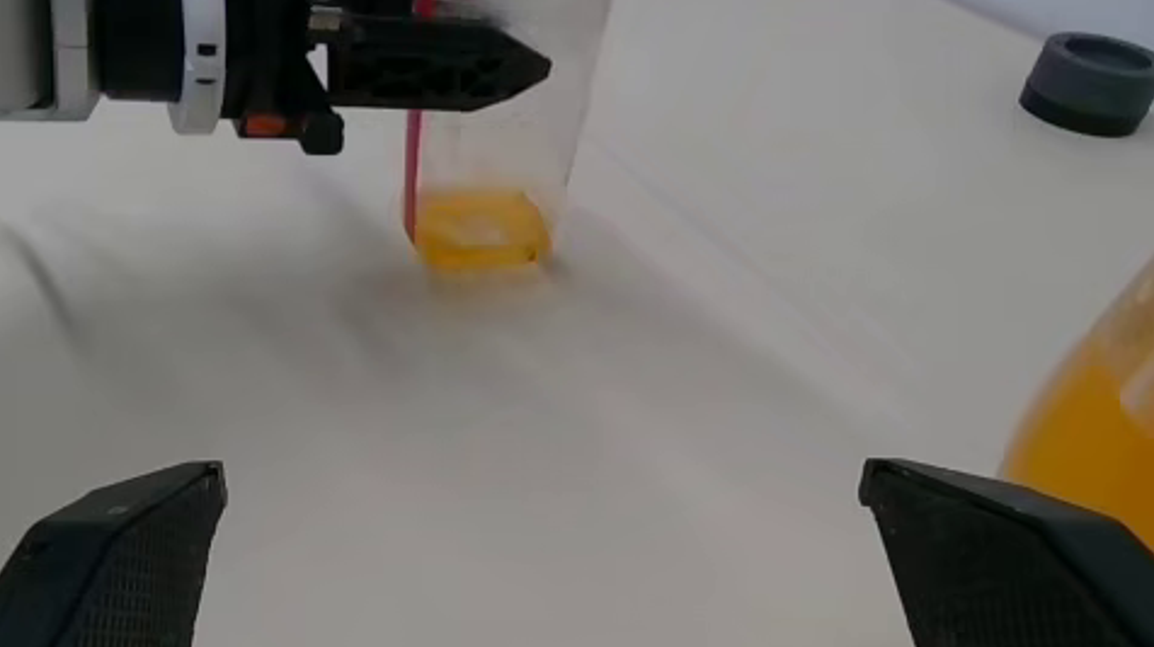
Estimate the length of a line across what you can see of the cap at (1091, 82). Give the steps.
True span ≈ 6.3 cm
Endpoints: (1040, 59), (1148, 109)
Span in pixels = sqrt((1148 - 1040)^2 + (109 - 59)^2) = 119 px
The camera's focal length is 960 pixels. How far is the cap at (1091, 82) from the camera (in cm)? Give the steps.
Distance = focal length * true span / span in pixels = 960 * 6.3 / 119 = 50.8 cm
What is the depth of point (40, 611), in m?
0.066
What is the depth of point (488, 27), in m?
0.305
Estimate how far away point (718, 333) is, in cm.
36.2
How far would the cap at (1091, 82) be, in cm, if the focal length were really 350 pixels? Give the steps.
Distance = focal length * true span / span in pixels = 350 * 6.3 / 119 = 18.5 cm
